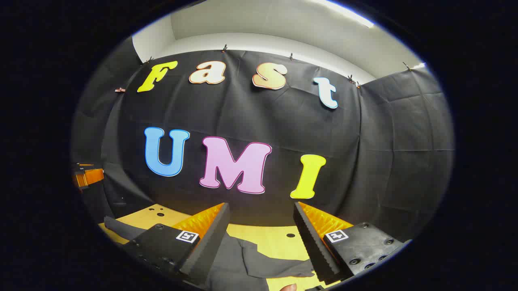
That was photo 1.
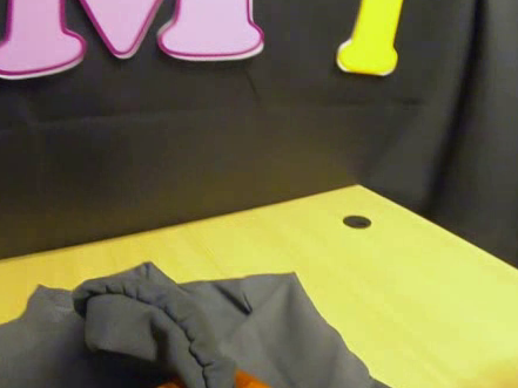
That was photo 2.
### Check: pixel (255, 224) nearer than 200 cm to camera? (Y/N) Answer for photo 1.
Y

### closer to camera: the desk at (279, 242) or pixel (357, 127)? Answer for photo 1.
The desk at (279, 242)

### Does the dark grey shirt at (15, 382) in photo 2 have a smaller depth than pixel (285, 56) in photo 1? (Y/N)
Y

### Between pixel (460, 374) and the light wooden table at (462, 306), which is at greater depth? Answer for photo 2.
The light wooden table at (462, 306)

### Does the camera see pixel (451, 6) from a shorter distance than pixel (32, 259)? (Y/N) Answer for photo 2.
N

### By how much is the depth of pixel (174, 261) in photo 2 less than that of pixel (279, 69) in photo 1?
24.6 cm

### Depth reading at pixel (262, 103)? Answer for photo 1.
70.2 cm

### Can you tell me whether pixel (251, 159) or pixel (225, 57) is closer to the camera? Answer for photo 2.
Pixel (225, 57)

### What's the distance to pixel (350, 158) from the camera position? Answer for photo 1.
71.9 cm

